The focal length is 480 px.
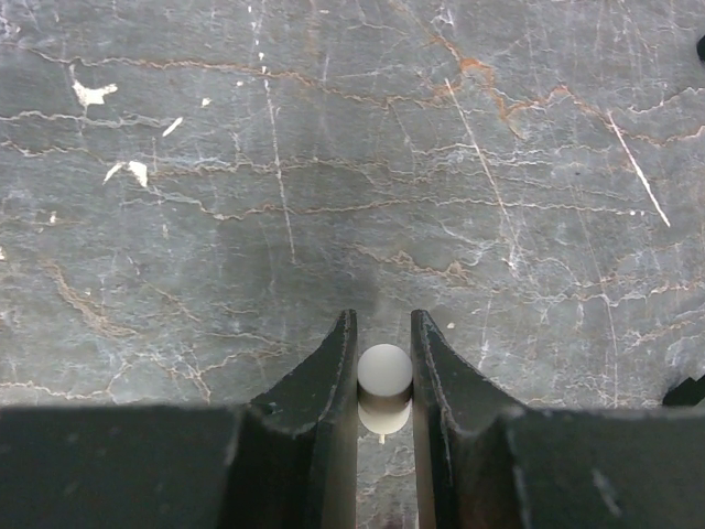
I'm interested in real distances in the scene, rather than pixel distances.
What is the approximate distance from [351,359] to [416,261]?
0.09 m

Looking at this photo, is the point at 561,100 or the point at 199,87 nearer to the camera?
the point at 199,87

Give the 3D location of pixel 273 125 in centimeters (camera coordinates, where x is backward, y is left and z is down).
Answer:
(-16.3, 2.6, -4.7)

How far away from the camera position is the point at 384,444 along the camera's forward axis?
179mm

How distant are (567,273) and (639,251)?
4.8cm

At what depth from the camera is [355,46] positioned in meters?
0.17

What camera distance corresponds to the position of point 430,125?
0.18 m

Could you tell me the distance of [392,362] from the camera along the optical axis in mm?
122

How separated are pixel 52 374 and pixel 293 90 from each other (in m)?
0.11

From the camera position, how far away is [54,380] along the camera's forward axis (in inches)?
5.66

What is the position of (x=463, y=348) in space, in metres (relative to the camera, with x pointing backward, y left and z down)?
(-0.190, -0.045, 0.034)

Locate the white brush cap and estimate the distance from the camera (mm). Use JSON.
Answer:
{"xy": [386, 370], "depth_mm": 120}

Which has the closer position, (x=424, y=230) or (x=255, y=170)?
(x=255, y=170)

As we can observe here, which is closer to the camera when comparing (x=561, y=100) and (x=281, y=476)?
(x=281, y=476)

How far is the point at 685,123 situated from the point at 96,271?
0.28 meters

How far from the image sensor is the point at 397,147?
179mm

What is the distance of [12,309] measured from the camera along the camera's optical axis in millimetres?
140

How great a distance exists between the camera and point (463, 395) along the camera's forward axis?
8.1 cm
